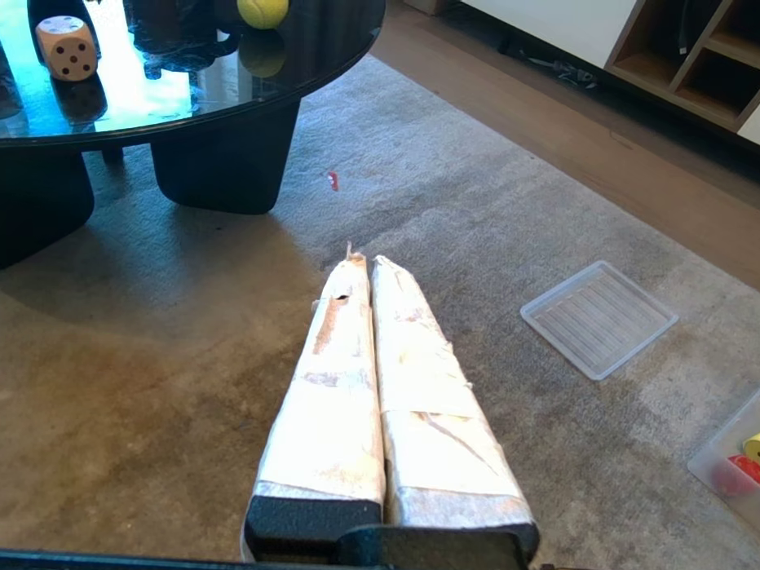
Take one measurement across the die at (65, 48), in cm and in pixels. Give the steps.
Physical size ≈ 5.1 cm
Opposite edges: (43, 54), (92, 41)
Apparent size = sqrt((92 - 43)^2 + (54 - 41)^2) = 51 px
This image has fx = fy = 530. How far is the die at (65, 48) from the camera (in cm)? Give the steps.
Distance from the camera = focal length * physical size / apparent size = 530 * 5.1 / 51 = 53.0 cm
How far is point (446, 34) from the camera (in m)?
1.83
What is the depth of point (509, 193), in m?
1.24
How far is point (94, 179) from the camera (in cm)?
114.2
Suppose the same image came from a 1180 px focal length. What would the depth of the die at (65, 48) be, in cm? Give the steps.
Distance from the camera = focal length * physical size / apparent size = 1180 * 5.1 / 51 = 118.0 cm
